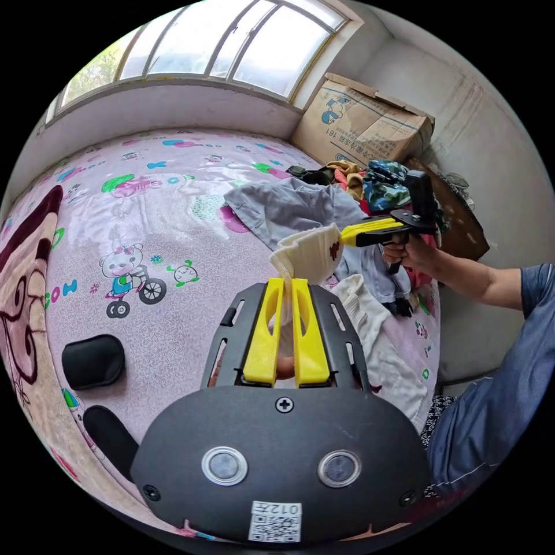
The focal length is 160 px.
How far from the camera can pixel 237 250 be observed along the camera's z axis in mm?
398

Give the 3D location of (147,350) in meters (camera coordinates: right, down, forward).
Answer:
(-0.226, 0.119, 0.210)

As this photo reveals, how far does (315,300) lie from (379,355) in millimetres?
438

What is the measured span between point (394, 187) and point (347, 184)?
0.713ft

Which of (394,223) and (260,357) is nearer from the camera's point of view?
(260,357)

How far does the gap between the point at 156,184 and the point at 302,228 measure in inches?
21.70

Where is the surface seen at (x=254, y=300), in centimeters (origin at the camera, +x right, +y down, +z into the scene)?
(-1.5, 1.2, 9.9)

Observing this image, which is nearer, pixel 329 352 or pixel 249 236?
pixel 329 352

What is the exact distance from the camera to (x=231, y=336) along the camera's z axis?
0.08 meters

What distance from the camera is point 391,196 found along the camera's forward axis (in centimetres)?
50.4

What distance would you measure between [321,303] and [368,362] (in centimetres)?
38.3

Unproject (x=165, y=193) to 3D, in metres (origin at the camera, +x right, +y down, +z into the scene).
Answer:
(-0.371, -0.284, 0.407)

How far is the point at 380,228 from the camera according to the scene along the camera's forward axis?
0.644ft

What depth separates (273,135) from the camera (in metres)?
1.41

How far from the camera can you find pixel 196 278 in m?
0.32

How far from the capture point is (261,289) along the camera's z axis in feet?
0.35

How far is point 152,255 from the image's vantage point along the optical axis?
0.989 feet

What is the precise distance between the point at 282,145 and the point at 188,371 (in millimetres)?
1890

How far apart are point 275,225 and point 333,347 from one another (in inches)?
19.13

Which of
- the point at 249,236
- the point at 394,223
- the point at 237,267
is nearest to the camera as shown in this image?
the point at 394,223

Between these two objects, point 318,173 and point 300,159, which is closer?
point 318,173

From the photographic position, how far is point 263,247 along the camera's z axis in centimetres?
44.0

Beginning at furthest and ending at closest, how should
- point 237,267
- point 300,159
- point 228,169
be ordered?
point 300,159 → point 228,169 → point 237,267
